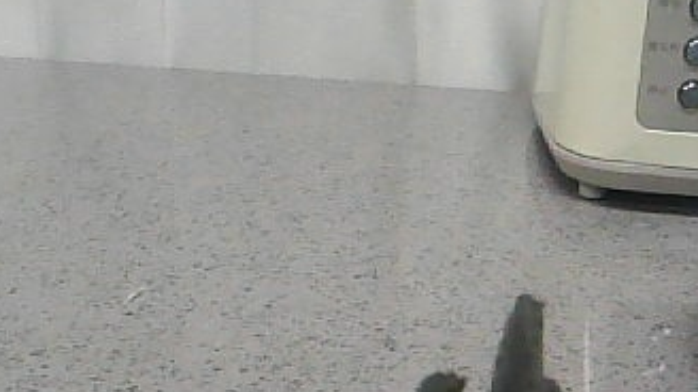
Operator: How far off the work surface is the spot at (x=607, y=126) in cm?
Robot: approx. 4.3 cm
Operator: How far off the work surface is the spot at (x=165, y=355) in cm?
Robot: approx. 0.0 cm
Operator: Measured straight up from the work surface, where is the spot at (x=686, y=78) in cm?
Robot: approx. 7.0 cm
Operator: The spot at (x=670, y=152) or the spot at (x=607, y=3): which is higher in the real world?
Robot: the spot at (x=607, y=3)
